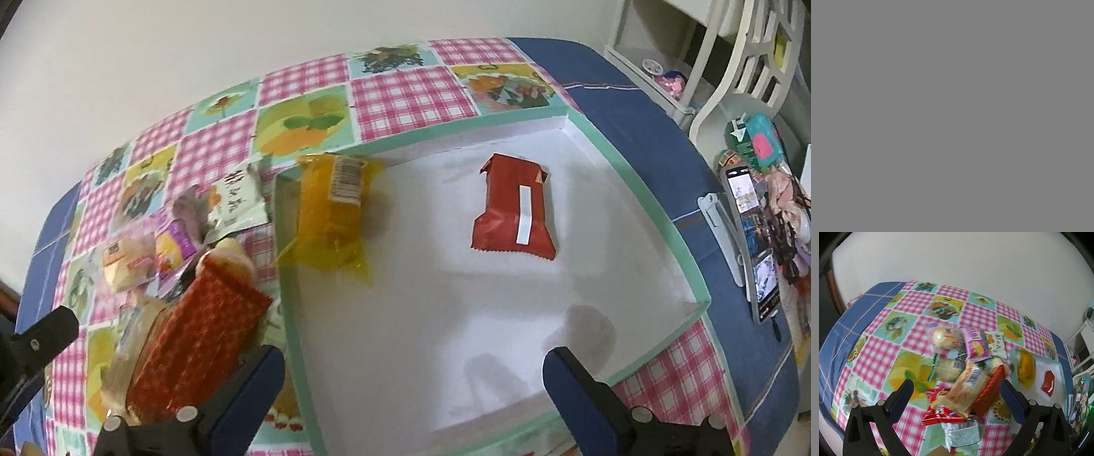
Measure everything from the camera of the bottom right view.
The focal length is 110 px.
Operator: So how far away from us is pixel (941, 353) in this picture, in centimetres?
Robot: 26.1 centimetres
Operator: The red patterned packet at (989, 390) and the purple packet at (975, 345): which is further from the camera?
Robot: the purple packet
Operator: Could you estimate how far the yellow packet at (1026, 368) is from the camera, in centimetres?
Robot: 23.1 centimetres
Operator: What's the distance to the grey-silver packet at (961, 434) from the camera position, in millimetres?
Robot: 149 millimetres
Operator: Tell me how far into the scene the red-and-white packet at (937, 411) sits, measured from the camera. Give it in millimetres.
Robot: 157 millimetres
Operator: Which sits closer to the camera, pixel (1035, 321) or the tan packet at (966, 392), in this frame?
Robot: the tan packet at (966, 392)
